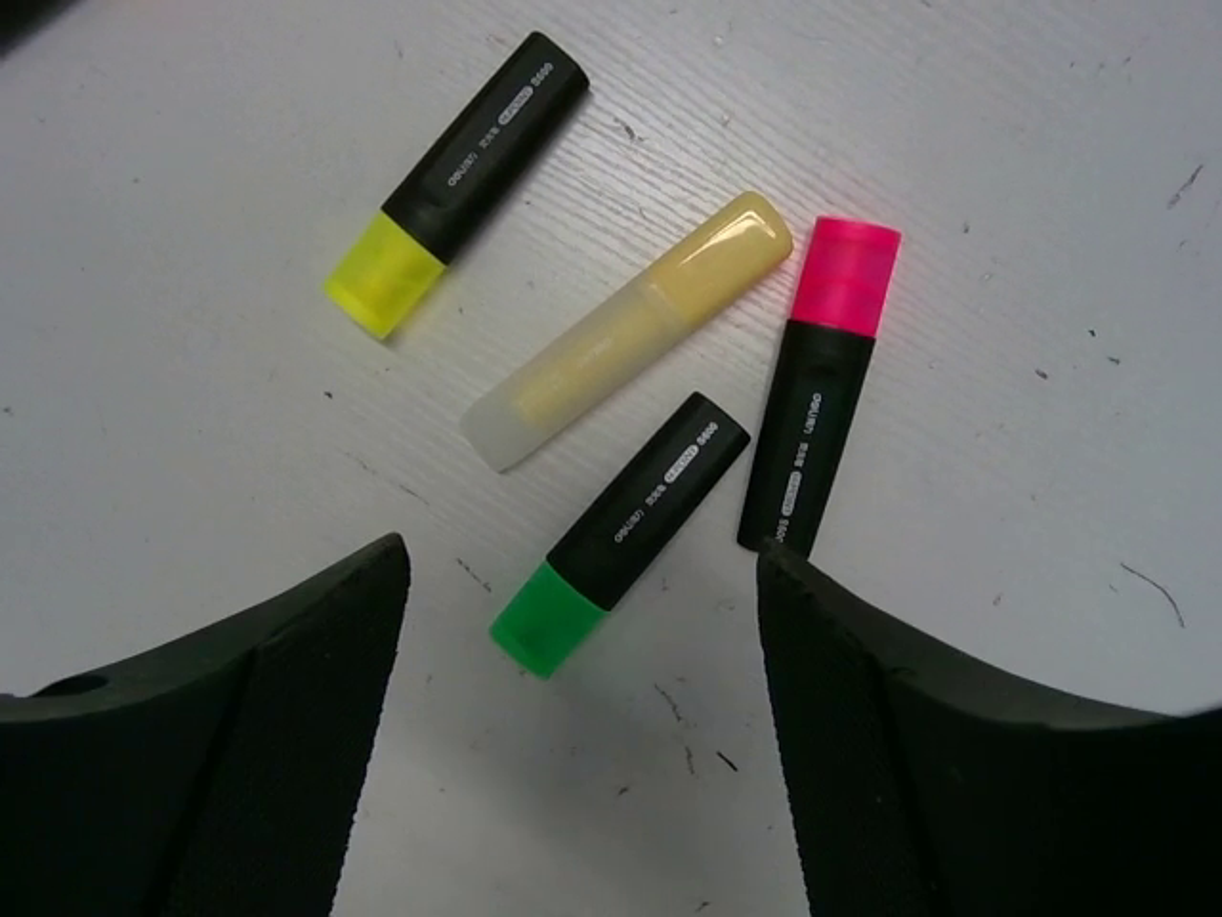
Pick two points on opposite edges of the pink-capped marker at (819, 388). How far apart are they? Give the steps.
Real size ≈ 2.6 cm
Edge pixels: (774, 377), (857, 398)
Size in pixels = √((857 - 774)² + (398 - 377)²) = 86 px
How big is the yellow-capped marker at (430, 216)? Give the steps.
Real size ≈ 10.4 cm
Edge pixels: (350, 316), (564, 52)
Size in pixels = √((564 - 350)² + (316 - 52)²) = 340 px
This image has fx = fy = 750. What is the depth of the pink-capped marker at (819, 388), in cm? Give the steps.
Distance = focal length × real size / size in pixels = 750 × 2.6 / 86 = 22.7 cm
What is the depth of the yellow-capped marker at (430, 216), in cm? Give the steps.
Distance = focal length × real size / size in pixels = 750 × 10.4 / 340 = 22.9 cm
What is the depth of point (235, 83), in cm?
24.4
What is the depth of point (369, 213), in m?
0.245
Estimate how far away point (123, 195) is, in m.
0.252
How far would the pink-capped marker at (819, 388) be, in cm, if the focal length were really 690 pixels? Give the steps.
Distance = focal length × real size / size in pixels = 690 × 2.6 / 86 = 20.9 cm
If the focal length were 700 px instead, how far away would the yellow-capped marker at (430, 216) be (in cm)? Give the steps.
Distance = focal length × real size / size in pixels = 700 × 10.4 / 340 = 21.4 cm
